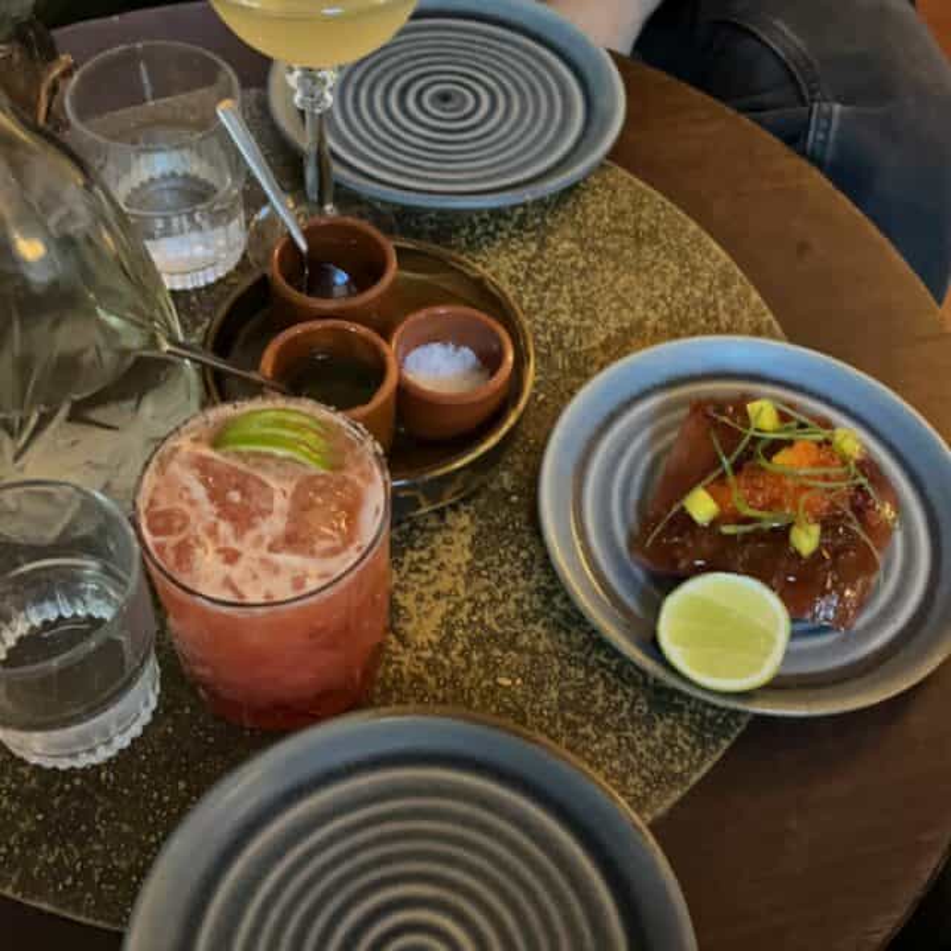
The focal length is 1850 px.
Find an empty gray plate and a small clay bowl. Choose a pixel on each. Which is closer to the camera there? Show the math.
Empty gray plate: at (410, 849), depth: about 66.5 cm
Small clay bowl: at (346, 349), depth: about 75.9 cm
Comparison: 66.5 < 75.9
Answer: empty gray plate
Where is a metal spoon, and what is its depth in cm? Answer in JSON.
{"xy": [278, 201], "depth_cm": 79.3}
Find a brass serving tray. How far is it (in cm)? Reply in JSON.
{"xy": [410, 294], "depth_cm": 84.0}
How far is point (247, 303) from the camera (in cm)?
81.0
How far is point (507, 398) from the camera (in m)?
0.79
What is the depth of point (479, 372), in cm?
78.9
